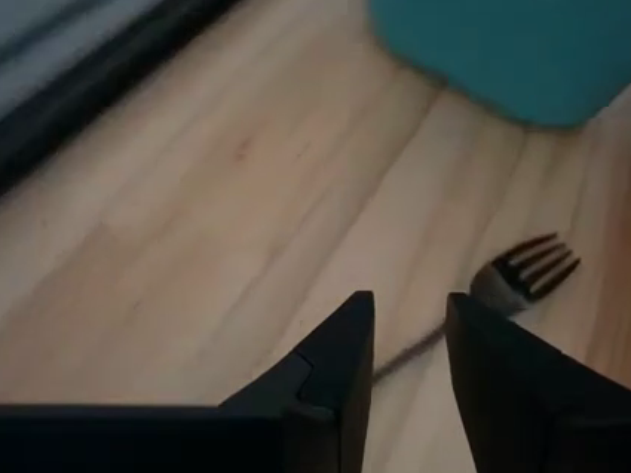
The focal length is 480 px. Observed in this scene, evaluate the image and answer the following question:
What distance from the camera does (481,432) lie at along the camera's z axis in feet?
0.265

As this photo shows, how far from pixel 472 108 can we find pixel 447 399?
162 mm

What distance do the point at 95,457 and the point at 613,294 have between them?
0.234 metres

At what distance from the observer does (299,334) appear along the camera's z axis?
0.636ft

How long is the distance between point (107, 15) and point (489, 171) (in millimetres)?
213

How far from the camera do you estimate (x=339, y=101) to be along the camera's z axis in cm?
25.8

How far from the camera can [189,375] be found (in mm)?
184

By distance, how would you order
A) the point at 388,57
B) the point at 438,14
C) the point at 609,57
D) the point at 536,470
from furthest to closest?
the point at 388,57 > the point at 438,14 > the point at 609,57 > the point at 536,470

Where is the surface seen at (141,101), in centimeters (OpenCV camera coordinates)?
(-8.5, -6.7, 24.8)

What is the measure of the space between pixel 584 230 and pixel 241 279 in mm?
168

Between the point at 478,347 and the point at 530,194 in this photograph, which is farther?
the point at 530,194

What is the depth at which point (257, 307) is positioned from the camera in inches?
7.82

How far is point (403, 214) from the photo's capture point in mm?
225

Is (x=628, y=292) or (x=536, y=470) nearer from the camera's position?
(x=536, y=470)

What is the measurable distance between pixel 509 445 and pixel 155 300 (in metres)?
0.158

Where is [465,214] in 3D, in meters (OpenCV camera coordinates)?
(0.073, -0.011, 0.227)

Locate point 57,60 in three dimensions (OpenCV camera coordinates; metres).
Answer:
(-0.121, -0.083, 0.241)

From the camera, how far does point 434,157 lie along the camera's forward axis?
244 millimetres

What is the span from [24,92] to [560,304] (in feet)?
0.844

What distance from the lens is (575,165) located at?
0.814 ft

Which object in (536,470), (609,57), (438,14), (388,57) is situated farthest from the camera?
(388,57)

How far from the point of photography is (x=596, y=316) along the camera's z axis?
0.204m
